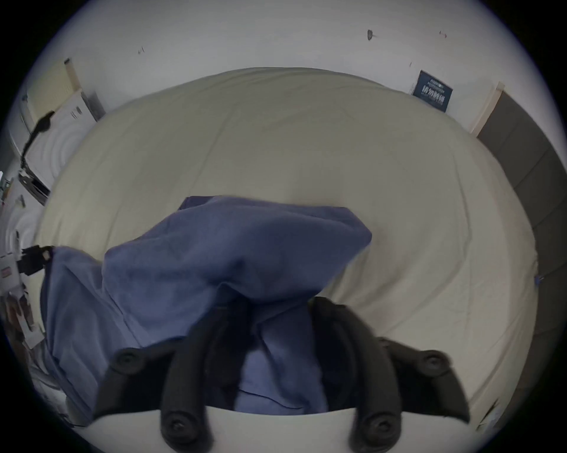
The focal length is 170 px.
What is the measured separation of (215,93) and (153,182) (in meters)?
0.258

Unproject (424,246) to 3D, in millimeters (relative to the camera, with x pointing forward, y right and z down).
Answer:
(123, 135, 18)

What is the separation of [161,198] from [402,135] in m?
0.345

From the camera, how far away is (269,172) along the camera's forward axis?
156 millimetres

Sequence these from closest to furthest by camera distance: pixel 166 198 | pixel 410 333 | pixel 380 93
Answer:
pixel 410 333 < pixel 166 198 < pixel 380 93

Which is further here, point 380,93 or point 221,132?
point 380,93

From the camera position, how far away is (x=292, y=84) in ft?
0.905

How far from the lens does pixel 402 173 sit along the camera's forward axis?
0.159 meters

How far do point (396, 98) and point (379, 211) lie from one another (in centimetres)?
42.1

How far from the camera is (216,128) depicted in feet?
0.639

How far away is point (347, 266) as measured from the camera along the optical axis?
0.119 meters

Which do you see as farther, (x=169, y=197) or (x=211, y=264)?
(x=169, y=197)

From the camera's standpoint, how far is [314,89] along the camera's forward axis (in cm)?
26.2

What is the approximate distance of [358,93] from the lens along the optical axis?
0.877 ft

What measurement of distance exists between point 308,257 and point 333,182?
77mm

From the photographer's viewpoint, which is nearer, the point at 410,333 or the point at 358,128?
the point at 410,333

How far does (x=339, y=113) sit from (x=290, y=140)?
117 mm

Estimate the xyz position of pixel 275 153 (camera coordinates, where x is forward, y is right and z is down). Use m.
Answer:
(0.167, -0.009, -0.078)

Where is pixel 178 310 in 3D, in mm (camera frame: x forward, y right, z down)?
(106, -84, 67)

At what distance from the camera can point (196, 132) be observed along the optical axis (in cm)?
19.4

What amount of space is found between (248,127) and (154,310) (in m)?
0.229

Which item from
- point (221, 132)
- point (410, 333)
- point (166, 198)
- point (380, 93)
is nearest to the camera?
point (410, 333)

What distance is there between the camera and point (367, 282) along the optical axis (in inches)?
4.45
